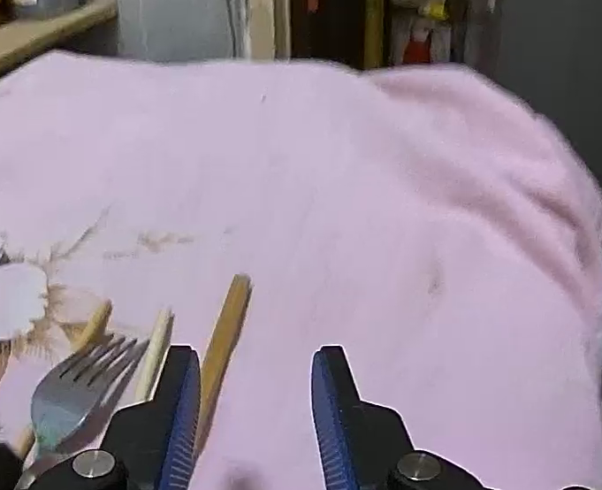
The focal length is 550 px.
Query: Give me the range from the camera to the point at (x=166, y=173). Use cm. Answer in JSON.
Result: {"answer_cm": 30.3}
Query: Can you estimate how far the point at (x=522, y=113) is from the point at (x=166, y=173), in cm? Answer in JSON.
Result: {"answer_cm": 21.7}
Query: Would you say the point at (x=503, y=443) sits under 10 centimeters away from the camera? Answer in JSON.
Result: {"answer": false}
